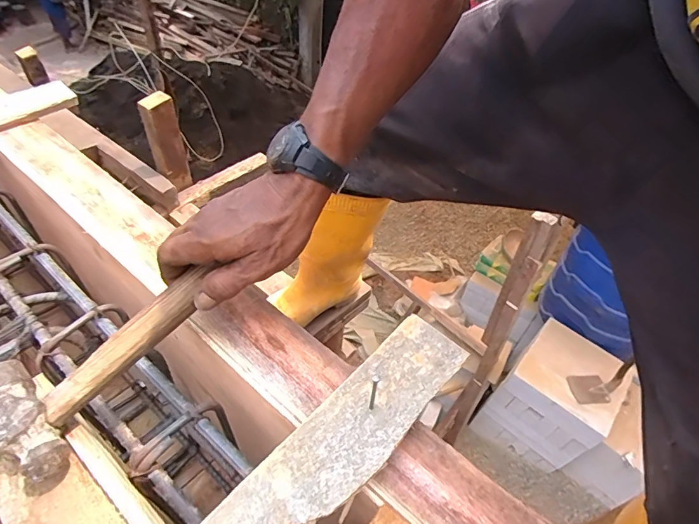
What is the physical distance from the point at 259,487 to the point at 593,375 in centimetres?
273.9

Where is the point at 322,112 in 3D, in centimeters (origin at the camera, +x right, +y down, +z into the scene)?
(-2.0, -11.0, 31.2)

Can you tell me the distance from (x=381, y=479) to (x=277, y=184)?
228 mm

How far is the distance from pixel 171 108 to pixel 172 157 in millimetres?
123

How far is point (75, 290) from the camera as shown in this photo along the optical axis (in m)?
0.443

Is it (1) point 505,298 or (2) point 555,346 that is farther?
(2) point 555,346

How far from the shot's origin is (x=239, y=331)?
14.74 inches

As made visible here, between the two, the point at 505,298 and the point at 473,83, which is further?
the point at 505,298

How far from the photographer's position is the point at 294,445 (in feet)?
0.967

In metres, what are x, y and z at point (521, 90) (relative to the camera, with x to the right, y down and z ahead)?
(0.154, -0.153, 0.380)

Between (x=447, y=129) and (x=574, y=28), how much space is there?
131mm

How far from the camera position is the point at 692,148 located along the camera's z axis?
299 mm

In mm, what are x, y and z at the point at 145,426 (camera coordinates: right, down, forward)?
(-329, 265, 684)

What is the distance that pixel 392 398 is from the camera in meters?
0.322

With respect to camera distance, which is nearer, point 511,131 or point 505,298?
point 511,131

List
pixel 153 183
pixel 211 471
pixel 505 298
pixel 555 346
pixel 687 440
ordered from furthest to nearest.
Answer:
pixel 555 346
pixel 505 298
pixel 153 183
pixel 211 471
pixel 687 440

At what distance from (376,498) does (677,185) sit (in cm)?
30.6

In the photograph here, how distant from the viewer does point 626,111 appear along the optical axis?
32.7 cm

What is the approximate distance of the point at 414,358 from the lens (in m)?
0.346

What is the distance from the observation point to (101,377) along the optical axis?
302mm

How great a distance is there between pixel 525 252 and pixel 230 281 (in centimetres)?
196.0

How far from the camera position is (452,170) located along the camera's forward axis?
0.441 meters

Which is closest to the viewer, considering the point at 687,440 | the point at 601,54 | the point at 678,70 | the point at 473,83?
the point at 687,440
